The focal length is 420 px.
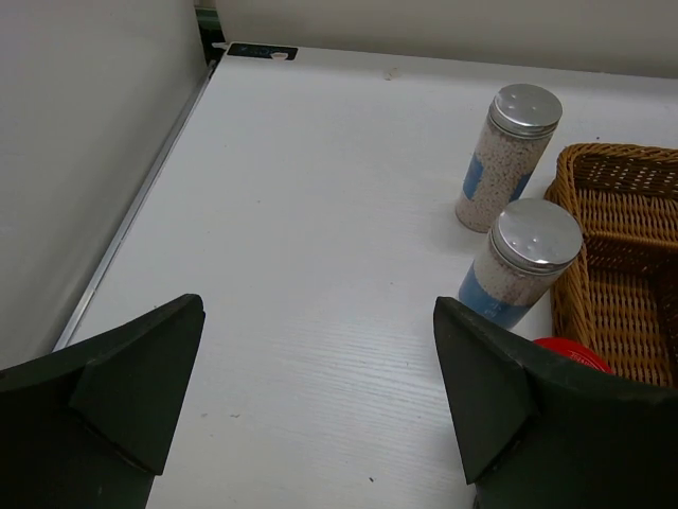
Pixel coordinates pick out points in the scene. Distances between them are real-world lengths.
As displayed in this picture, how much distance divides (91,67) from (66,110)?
0.062 metres

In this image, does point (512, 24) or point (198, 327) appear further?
point (512, 24)

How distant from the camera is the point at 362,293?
1.398ft

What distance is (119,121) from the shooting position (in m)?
0.507

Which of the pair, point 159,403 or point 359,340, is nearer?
point 159,403

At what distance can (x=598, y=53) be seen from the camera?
598mm

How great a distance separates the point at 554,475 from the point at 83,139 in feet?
1.716

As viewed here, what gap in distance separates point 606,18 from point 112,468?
0.733 metres

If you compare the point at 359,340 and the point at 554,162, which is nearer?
the point at 359,340

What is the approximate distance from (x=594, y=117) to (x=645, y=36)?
140 millimetres

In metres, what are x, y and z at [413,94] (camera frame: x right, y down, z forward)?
(0.117, -0.232, 0.589)

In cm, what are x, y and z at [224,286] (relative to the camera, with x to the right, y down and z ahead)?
(-11.2, 2.9, 43.4)

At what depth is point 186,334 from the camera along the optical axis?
13.6 centimetres

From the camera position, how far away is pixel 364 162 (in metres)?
0.521

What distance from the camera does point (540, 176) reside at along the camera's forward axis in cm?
50.2

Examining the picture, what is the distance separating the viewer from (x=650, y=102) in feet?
1.866

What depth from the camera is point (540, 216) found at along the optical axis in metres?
0.287
